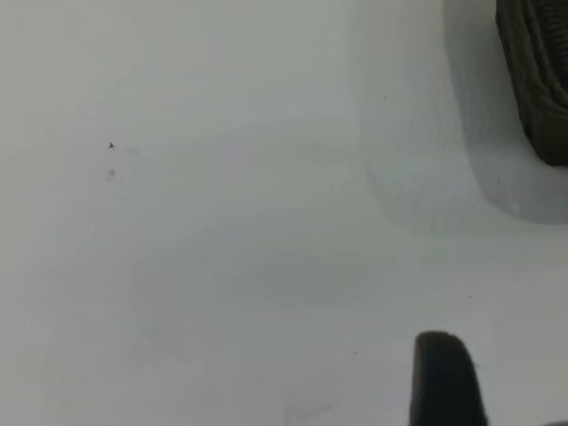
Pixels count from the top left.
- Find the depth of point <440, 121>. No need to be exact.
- 50 centimeters
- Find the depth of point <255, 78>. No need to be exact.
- 52 centimeters
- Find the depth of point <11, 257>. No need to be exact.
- 46 centimeters
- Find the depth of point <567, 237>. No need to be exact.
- 46 centimeters
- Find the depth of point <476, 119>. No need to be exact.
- 50 centimeters
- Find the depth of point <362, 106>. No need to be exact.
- 51 centimeters
